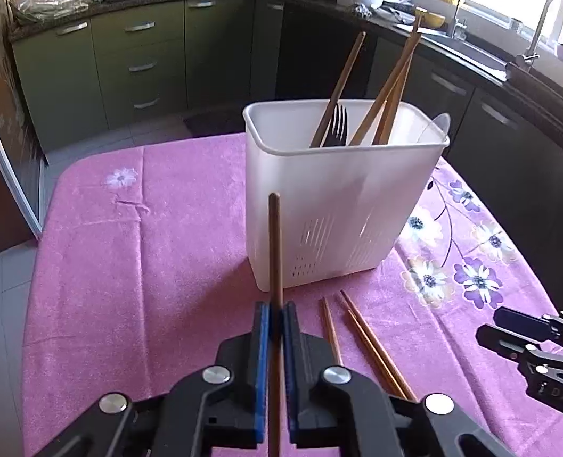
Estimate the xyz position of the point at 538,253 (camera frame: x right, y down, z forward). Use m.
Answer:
(0.730, 0.068, 0.716)

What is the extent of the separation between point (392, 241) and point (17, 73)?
1.720m

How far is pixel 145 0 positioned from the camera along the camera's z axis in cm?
117.2

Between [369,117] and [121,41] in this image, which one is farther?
[121,41]

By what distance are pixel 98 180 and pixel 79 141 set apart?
1.480 meters

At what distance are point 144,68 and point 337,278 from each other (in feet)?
5.264

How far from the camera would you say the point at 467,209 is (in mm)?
412

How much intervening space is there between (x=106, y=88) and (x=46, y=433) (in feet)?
5.440

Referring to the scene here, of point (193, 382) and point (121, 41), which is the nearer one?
point (193, 382)

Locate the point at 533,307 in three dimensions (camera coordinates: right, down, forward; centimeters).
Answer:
(31.2, 9.6, 30.7)

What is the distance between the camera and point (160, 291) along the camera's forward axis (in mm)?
285

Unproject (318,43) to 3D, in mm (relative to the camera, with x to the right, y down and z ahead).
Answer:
(161, -781, 1219)

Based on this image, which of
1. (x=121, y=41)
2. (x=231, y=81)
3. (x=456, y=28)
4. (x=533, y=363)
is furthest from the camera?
(x=231, y=81)

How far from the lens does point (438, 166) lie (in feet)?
1.554

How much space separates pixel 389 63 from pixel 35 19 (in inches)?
61.13

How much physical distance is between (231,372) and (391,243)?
0.802 ft

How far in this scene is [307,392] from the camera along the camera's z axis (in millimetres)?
75

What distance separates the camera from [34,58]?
3.411 feet

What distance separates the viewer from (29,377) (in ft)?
0.665

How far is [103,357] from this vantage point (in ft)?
0.766

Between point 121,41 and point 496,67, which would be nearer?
point 496,67

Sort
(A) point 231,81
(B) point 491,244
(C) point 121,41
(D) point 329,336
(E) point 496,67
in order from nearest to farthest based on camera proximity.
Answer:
(D) point 329,336, (B) point 491,244, (E) point 496,67, (C) point 121,41, (A) point 231,81

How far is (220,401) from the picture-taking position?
0.073 meters
